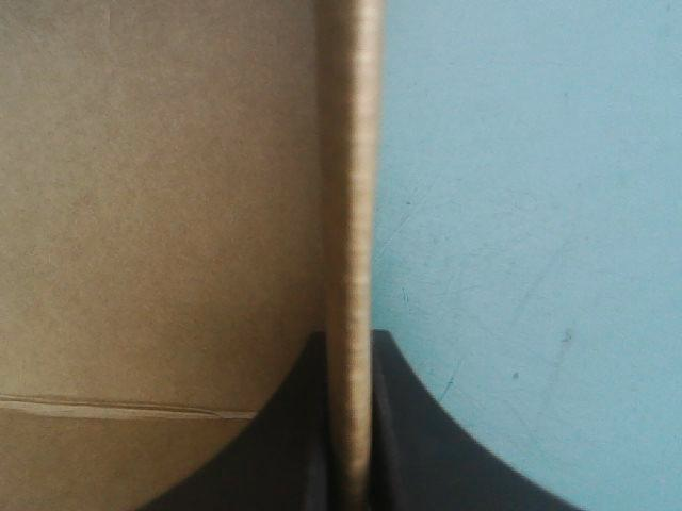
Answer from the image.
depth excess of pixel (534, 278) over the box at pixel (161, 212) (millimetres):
149
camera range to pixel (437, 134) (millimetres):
319
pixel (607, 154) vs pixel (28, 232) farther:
pixel (607, 154)
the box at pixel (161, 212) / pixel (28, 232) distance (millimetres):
43
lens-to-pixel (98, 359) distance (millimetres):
171
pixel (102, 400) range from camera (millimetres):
174
